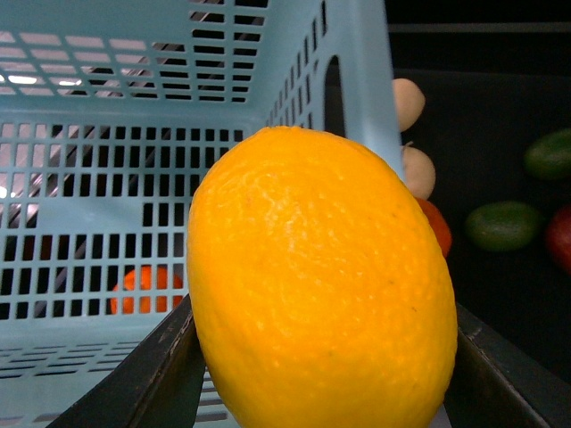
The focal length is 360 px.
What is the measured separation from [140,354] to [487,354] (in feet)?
0.220

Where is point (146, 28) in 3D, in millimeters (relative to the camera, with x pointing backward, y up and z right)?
(-253, 136, -100)

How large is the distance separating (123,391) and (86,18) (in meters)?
0.266

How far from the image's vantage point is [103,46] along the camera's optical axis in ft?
0.898

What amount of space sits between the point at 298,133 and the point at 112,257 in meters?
0.302

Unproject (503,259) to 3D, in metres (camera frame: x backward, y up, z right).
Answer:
(-0.459, -0.054, 0.284)

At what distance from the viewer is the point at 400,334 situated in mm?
62

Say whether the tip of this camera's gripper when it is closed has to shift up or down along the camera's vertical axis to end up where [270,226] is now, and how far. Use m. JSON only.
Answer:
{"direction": "up", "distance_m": 0.021}

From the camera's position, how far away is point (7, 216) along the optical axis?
0.305m

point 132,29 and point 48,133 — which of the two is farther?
point 48,133

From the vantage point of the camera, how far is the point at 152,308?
12.45 inches

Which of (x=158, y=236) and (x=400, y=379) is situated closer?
(x=400, y=379)

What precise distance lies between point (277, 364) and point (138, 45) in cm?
28.9

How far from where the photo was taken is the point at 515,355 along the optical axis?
0.068 metres

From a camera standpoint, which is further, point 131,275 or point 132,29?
point 131,275

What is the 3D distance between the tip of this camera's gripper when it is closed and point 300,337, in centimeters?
4.1

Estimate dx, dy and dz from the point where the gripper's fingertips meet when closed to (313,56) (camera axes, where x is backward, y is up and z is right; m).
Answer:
(-0.126, 0.126, 0.010)

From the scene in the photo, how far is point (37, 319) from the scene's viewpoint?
301mm

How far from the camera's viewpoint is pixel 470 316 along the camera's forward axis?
78 millimetres

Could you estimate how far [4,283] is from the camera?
0.303m

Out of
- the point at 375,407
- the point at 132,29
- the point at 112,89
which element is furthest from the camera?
the point at 112,89

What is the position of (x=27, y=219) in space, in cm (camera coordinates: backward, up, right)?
(-31.2, -0.1, -22.9)

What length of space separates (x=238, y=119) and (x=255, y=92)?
41 mm

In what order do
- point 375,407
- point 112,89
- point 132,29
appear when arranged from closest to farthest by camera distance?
point 375,407 → point 132,29 → point 112,89

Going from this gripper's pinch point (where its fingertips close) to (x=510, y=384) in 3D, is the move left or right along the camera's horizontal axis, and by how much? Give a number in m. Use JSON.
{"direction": "right", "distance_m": 0.032}

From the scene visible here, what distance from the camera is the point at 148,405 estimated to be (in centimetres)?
6.1

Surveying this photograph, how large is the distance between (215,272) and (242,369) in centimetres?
1.8
